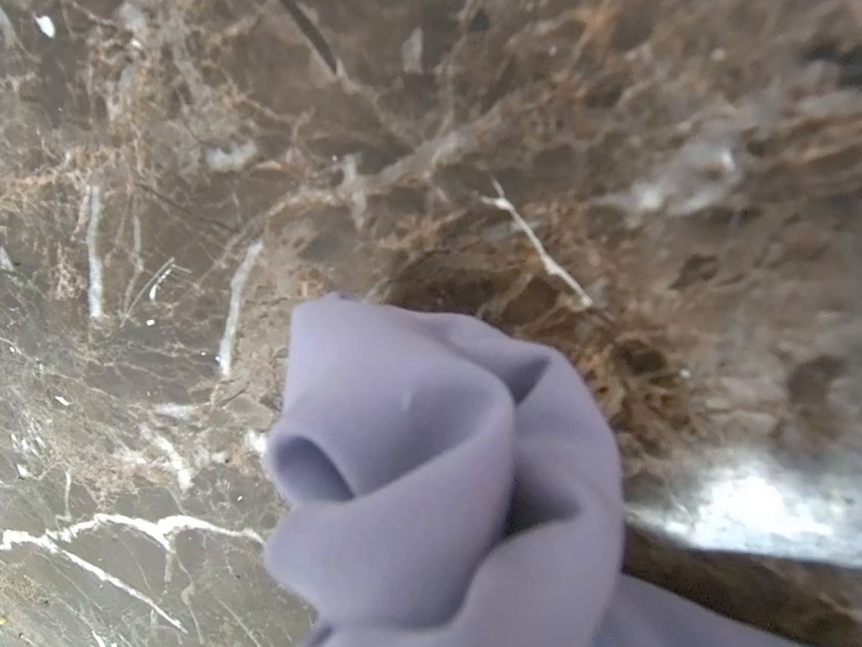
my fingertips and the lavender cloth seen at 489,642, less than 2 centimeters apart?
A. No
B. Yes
A
